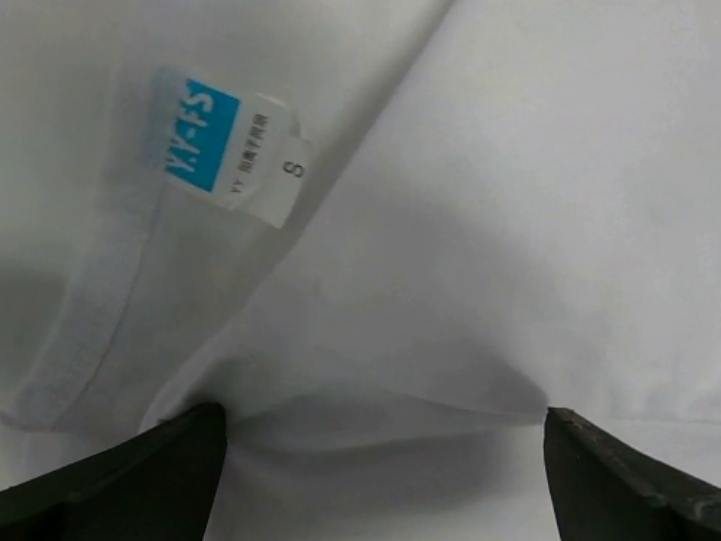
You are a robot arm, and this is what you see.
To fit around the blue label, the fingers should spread 0.011m.
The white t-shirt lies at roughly 0.143m from the camera.
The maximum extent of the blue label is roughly 0.020m.
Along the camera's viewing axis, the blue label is 0.117m out.
